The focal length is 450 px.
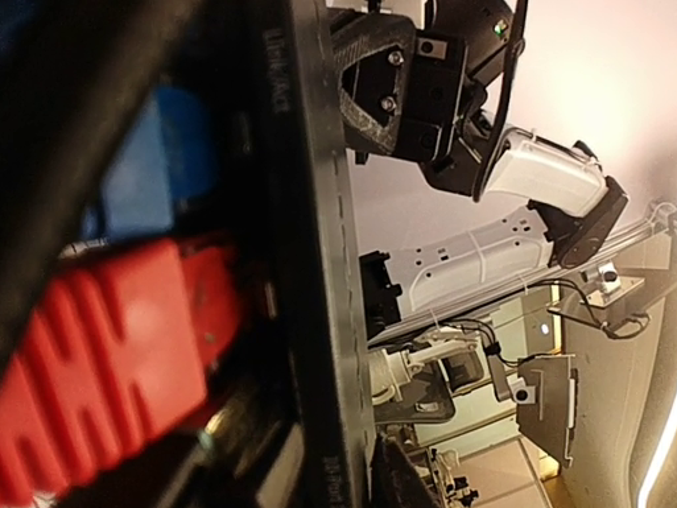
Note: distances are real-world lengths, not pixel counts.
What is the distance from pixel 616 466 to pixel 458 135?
192.11 inches

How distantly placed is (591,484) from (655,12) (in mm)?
5251

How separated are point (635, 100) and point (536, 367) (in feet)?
1.78

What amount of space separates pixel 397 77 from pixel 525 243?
34.7 centimetres

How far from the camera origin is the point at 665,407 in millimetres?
2869

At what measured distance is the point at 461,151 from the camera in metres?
0.31

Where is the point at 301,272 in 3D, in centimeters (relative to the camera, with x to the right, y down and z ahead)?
(-0.5, 0.3, 6.3)

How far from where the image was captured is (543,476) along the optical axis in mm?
3501

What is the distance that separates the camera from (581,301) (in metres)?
0.78

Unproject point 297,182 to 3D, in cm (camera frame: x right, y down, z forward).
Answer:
(-0.6, -1.0, 6.0)

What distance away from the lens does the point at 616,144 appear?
707mm

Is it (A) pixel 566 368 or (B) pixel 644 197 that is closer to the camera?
(A) pixel 566 368

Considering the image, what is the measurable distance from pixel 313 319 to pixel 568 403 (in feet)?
2.42

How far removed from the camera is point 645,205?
0.78m

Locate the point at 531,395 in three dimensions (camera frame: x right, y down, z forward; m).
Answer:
(0.395, 0.289, 0.834)

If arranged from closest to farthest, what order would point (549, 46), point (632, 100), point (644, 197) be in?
1. point (549, 46)
2. point (632, 100)
3. point (644, 197)

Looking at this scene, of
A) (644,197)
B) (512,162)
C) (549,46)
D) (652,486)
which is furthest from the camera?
(652,486)

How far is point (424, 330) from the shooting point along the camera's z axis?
32.69 inches

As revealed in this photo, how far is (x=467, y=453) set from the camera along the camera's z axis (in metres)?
3.53

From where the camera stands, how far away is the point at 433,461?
3318 mm

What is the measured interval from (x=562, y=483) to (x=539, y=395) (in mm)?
5250

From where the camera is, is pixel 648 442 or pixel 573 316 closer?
pixel 573 316

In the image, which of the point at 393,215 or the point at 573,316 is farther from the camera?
the point at 573,316
